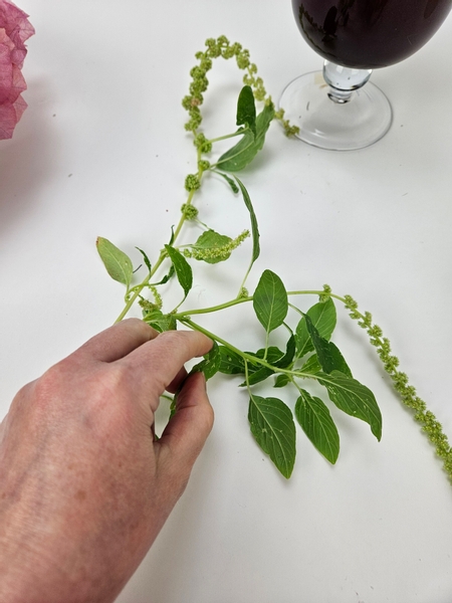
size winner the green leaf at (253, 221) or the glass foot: glass foot
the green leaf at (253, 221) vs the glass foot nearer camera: green leaf
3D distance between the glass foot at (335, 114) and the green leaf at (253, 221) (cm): 19.0
